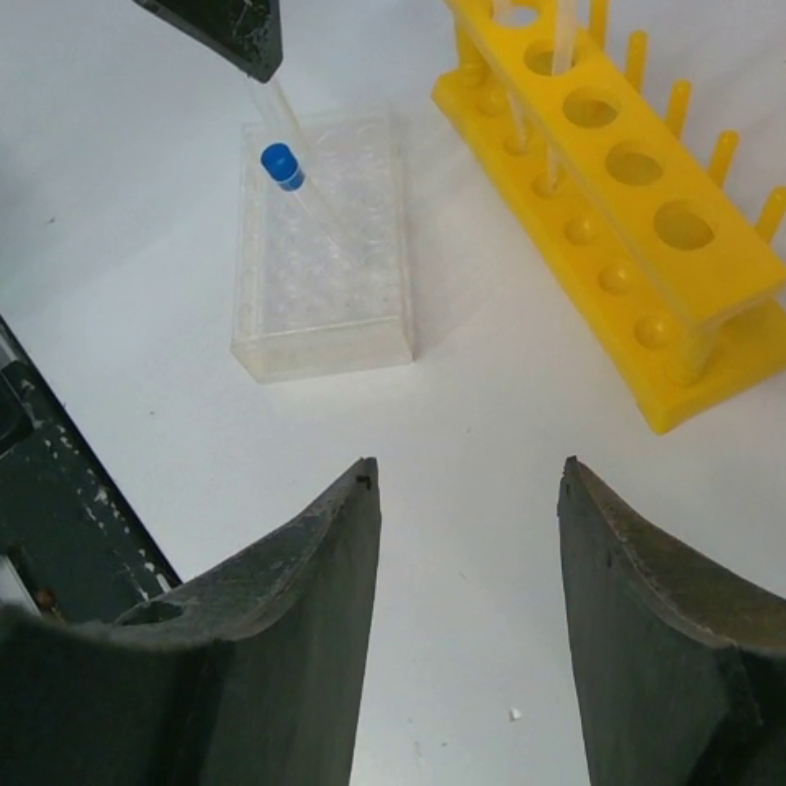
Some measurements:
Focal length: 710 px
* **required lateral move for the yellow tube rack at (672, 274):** right
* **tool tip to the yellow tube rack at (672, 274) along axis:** 0.098m
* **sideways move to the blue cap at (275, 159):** 0.077m left
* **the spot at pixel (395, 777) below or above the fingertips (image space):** below
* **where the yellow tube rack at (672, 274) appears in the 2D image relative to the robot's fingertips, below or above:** above
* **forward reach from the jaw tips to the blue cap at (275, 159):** 0.165m
